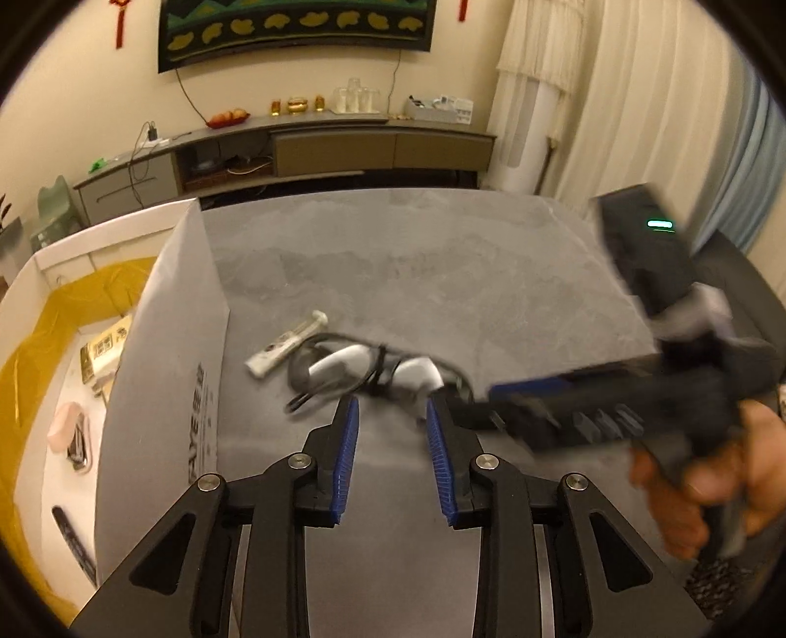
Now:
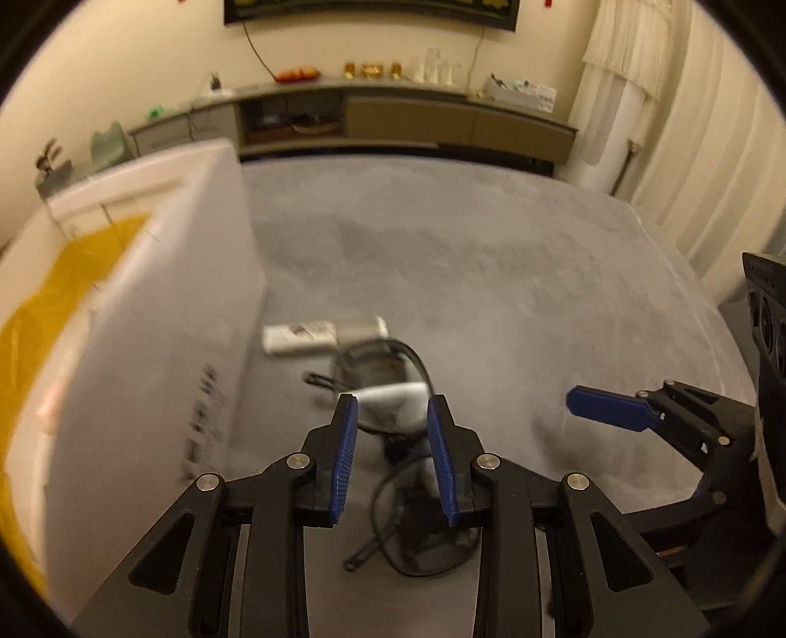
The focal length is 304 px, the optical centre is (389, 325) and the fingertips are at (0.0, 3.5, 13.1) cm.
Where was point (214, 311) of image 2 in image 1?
[197, 335]
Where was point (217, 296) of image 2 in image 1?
[199, 319]
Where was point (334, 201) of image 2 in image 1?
[274, 236]
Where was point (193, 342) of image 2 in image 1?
[185, 363]
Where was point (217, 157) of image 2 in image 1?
[188, 208]
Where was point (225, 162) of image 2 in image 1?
[194, 211]
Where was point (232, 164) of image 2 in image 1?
[198, 213]
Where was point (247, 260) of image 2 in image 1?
[215, 291]
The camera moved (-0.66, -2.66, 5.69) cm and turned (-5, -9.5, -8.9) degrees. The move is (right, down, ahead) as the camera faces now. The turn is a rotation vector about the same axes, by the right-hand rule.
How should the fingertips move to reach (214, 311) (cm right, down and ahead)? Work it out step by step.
Same point in image 1: (197, 335)
Lens distortion: too large to triangulate
Estimated depth: about 13.6 cm
Right of the camera: about -8.9 cm
Down from the camera: about -0.7 cm
From the fingertips = (right, down, depth) - fingertips = (-8.9, -0.7, 13.6) - (0.0, 3.5, 13.1) = (-8.9, -4.2, 0.5) cm
Would closing now pinch that exact spot? no
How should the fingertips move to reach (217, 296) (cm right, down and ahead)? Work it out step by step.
Same point in image 1: (199, 319)
Lens distortion: too large to triangulate
Estimated depth: about 13.9 cm
Right of the camera: about -8.9 cm
Down from the camera: about -1.5 cm
From the fingertips = (right, down, depth) - fingertips = (-8.9, -1.5, 13.9) - (0.0, 3.5, 13.1) = (-8.9, -5.0, 0.8) cm
Would closing now pinch that exact spot? no
